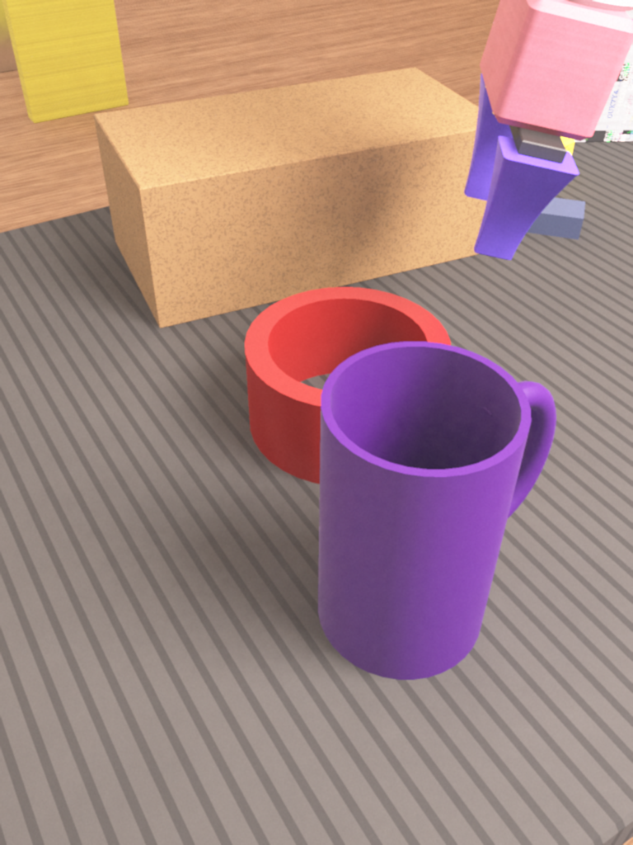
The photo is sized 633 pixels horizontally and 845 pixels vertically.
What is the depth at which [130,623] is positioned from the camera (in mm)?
321

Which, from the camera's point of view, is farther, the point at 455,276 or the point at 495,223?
the point at 455,276

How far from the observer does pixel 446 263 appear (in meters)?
0.53

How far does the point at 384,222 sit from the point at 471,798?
332 mm

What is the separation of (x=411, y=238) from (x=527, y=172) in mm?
179

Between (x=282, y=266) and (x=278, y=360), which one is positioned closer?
(x=278, y=360)

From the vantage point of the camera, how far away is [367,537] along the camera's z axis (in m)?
0.26

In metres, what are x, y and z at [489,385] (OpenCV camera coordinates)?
(0.059, -0.012, 0.274)

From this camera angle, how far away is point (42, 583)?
335 mm

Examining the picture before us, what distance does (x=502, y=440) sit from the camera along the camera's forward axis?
276mm

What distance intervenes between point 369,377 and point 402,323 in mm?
131

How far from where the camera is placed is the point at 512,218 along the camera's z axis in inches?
14.14

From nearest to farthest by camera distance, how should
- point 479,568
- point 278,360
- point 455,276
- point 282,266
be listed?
point 479,568, point 278,360, point 282,266, point 455,276

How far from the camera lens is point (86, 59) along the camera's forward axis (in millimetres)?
2620

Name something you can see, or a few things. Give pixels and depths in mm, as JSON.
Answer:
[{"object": "mug", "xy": [415, 521], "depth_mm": 244}]

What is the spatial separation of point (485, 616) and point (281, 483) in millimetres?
112

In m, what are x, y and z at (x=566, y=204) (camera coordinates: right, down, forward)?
(0.174, -0.152, 0.562)

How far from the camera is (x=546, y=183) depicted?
1.104 ft
